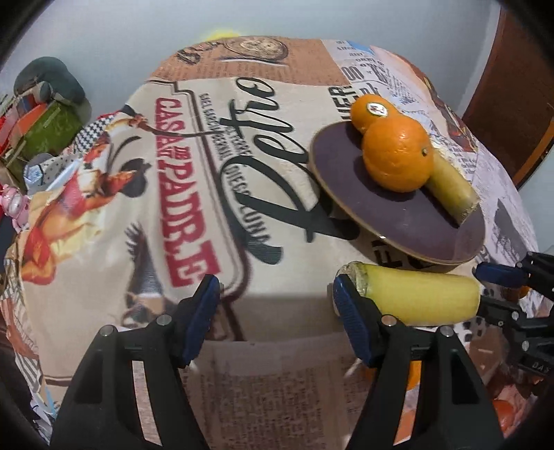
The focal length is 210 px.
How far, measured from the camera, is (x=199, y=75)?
255 mm

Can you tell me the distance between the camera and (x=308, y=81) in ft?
0.938

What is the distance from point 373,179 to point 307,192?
2.25 inches

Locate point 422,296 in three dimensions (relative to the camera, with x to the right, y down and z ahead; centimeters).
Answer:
(8.6, 4.4, 9.9)

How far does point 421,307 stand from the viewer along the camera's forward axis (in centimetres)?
9.8

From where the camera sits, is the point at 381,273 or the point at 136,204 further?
the point at 136,204

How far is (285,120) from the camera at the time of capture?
234 mm

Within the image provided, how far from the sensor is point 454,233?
142 mm

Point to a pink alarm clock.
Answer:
(16,208)

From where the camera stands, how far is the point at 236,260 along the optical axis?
0.454 feet

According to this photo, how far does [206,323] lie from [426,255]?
5.38 inches

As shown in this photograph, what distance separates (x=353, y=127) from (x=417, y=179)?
0.104 metres

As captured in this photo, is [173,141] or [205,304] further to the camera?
[173,141]

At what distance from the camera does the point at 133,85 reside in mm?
788

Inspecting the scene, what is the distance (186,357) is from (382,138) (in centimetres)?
17.3

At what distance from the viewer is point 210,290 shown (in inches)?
3.94

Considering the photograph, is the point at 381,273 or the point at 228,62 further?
the point at 228,62

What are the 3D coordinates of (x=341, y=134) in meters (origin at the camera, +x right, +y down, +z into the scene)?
(0.065, -0.091, 0.198)
